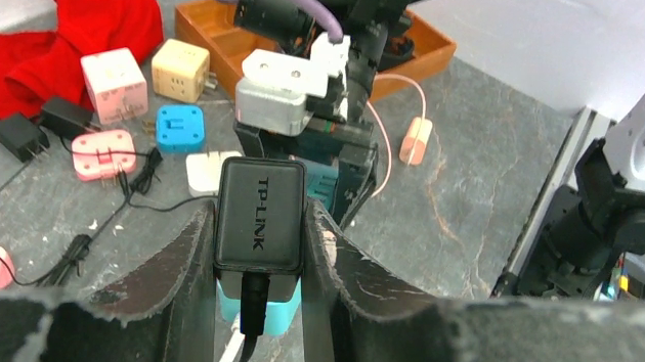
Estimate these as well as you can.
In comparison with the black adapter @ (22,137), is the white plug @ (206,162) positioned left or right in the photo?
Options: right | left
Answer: right
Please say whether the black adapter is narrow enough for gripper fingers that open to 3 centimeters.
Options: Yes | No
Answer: No
